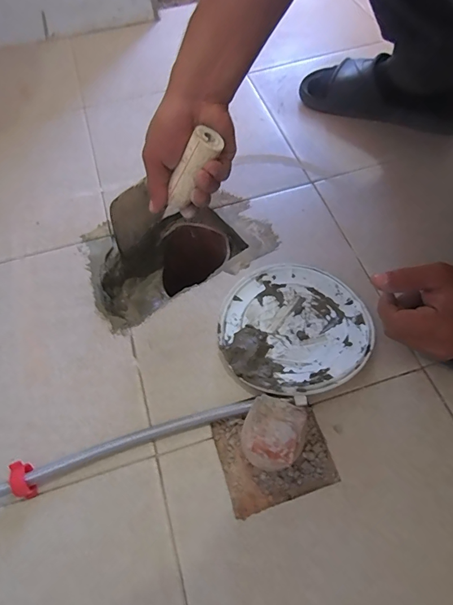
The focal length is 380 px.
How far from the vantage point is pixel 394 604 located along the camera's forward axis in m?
0.310

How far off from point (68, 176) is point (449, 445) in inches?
24.25

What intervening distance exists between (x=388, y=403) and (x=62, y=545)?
343 millimetres

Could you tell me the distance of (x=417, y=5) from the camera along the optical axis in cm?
52.1

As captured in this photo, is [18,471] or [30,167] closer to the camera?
[18,471]

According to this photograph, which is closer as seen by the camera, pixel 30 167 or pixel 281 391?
pixel 281 391

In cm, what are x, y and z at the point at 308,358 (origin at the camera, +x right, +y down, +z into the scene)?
(8.9, 6.1, 41.1)

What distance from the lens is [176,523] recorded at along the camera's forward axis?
0.348 metres

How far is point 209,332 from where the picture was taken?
0.444m

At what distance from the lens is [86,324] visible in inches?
17.93

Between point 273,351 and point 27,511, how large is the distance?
28.7cm

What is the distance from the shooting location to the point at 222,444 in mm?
390

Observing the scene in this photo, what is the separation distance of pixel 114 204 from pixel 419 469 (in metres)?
0.431

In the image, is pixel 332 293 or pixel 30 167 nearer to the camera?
pixel 332 293

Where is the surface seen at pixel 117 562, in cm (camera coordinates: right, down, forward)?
(-9.6, 22.9, 33.5)

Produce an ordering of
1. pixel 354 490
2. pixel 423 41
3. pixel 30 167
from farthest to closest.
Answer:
1. pixel 30 167
2. pixel 423 41
3. pixel 354 490

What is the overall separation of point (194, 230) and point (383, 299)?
29.9 centimetres

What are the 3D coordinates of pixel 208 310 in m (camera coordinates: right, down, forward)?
(-0.022, 0.010, 0.456)

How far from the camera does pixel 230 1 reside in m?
0.330

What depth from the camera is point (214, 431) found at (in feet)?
1.304

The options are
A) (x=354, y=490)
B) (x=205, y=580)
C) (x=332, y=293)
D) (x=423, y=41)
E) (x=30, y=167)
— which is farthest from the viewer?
(x=30, y=167)

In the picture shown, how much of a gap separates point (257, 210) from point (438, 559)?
0.433 m

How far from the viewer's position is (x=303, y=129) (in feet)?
2.066
